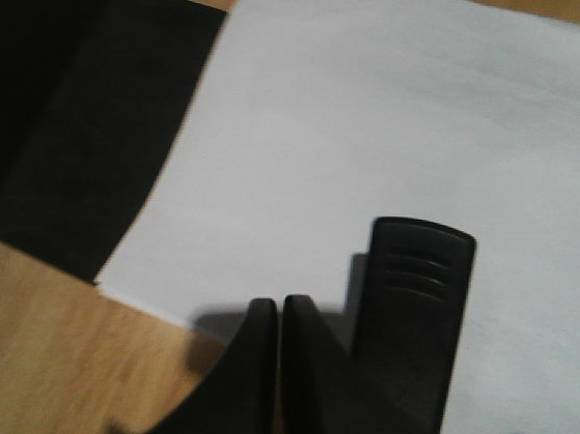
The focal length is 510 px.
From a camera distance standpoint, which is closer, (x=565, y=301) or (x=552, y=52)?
(x=565, y=301)

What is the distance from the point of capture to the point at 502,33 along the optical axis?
10.37 inches

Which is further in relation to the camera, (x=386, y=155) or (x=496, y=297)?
(x=386, y=155)

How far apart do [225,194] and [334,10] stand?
4.68 inches

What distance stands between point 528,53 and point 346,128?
9.8 centimetres

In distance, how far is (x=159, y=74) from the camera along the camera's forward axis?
278mm

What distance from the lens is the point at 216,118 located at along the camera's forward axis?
0.890ft

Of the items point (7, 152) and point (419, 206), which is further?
point (7, 152)

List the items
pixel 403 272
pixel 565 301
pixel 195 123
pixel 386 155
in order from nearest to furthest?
pixel 403 272, pixel 565 301, pixel 386 155, pixel 195 123

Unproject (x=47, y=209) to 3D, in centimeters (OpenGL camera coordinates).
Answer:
(-12.4, 0.4, -26.2)

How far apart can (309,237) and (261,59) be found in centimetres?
10.4

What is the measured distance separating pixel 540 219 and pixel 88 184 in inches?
8.56

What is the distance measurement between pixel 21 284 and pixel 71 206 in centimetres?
4.5

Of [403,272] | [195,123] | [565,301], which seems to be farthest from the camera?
[195,123]

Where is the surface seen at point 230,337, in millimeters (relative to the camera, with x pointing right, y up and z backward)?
(-27, -56, -239)

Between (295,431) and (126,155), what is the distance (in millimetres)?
208

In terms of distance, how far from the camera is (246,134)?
0.871ft

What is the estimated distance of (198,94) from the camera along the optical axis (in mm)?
277

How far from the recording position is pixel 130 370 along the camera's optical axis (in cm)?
23.7

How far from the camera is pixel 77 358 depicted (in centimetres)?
24.2

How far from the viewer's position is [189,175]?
0.26m

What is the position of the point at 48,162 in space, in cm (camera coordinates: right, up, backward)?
(-12.7, 2.9, -26.8)

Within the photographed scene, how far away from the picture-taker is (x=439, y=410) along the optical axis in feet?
0.50
